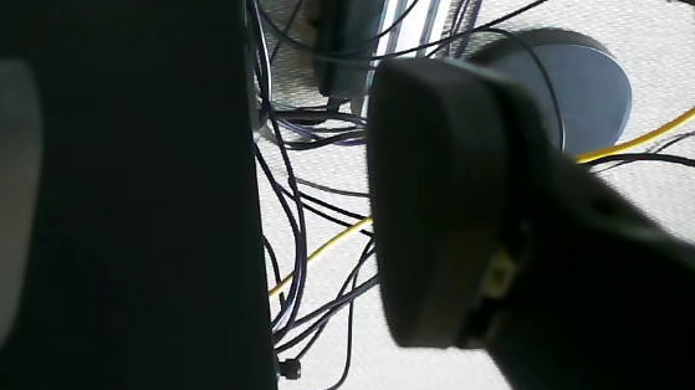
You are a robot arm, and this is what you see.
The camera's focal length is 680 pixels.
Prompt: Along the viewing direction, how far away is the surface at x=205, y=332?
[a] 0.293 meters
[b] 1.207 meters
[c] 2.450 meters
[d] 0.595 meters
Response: a

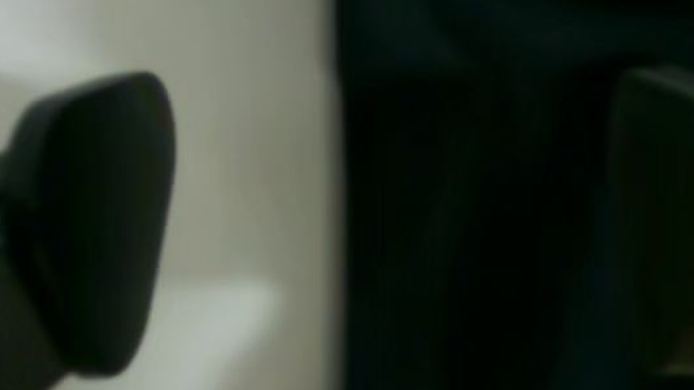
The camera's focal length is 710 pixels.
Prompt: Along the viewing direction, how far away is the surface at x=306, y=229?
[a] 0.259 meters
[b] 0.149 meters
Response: b

